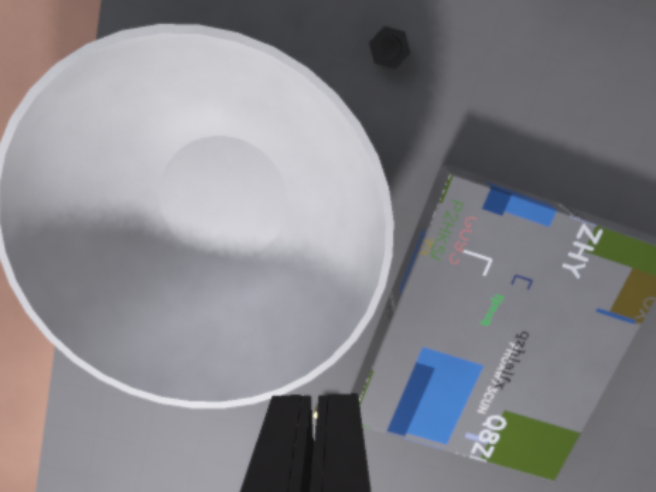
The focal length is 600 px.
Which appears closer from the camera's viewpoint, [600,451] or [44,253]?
[44,253]

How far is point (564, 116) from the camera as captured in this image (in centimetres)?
27.9

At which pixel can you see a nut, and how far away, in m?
(402, 53), 0.265 m

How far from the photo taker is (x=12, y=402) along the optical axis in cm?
33.6

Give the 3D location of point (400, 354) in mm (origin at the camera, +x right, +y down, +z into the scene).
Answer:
(35, 53, 291)

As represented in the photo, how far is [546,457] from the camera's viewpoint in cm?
30.8

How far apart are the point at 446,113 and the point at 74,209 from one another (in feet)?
0.569

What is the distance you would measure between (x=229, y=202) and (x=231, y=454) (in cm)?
14.8

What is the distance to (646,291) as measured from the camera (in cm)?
27.8

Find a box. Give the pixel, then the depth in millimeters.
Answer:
(506, 324), 285 millimeters

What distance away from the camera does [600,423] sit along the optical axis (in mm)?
331

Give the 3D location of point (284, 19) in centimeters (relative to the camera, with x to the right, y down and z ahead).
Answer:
(-1.9, -10.0, 27.0)

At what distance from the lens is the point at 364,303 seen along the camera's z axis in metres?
0.251

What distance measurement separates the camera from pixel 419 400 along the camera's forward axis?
0.982 feet

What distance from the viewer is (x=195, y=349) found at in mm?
285

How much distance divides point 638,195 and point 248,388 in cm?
20.7

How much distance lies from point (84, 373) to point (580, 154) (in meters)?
0.279

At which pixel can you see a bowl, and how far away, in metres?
(191,215), 0.295 metres
